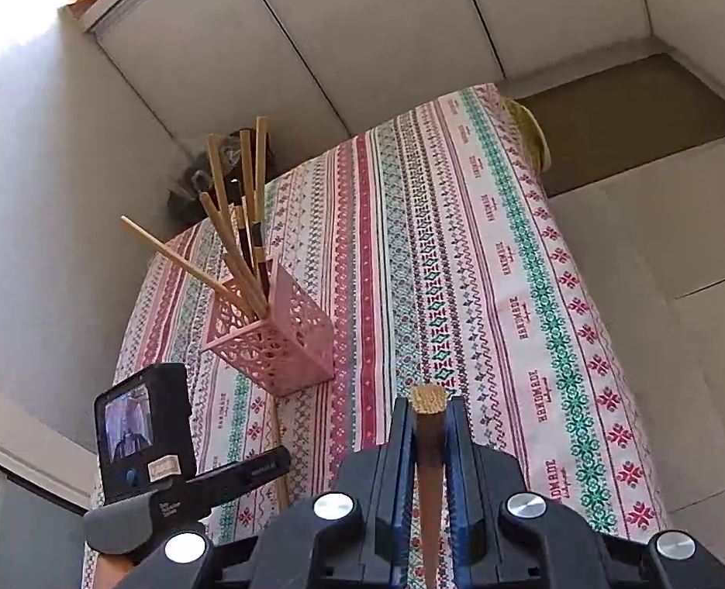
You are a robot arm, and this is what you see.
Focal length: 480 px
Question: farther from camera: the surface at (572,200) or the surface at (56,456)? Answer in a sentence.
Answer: The surface at (572,200) is the more distant one.

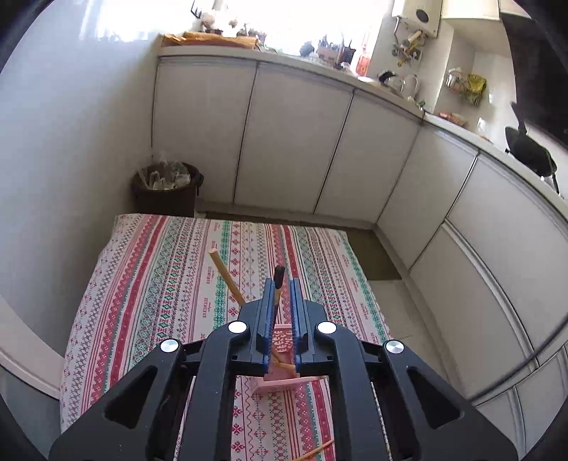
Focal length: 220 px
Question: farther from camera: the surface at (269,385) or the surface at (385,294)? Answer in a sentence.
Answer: The surface at (385,294) is the more distant one.

